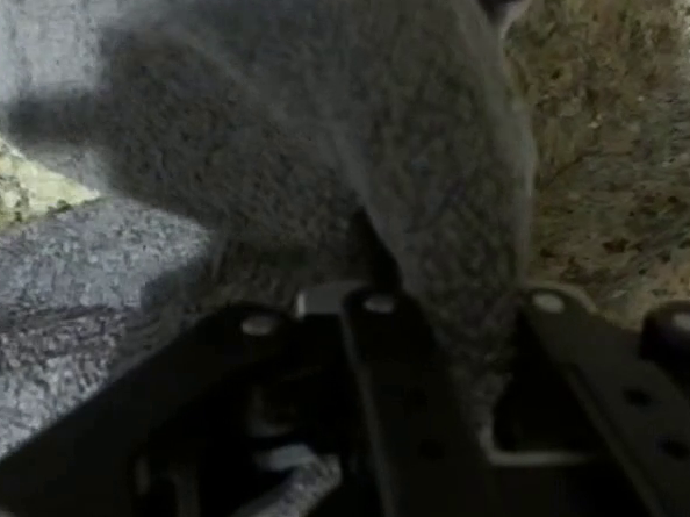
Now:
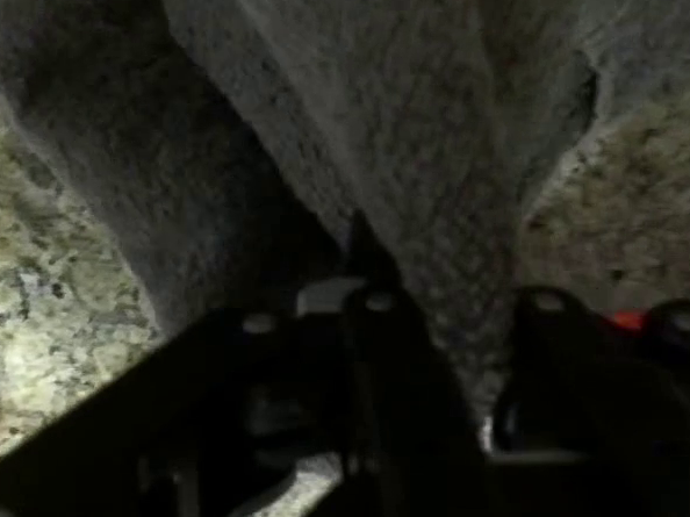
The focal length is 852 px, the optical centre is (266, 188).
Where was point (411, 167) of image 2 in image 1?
moved
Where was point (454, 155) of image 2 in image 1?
moved
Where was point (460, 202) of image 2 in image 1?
moved
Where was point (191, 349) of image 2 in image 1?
on the gripper
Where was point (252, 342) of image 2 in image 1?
on the gripper
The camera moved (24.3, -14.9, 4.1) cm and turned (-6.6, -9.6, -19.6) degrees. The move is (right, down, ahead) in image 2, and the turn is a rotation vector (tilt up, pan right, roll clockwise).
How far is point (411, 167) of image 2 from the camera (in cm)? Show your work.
Same point in image 1: it moved, so can't triangulate
Estimated depth ~ 13.3 cm
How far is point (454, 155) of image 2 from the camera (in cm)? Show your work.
Same point in image 1: it moved, so can't triangulate
Estimated depth ~ 13.3 cm
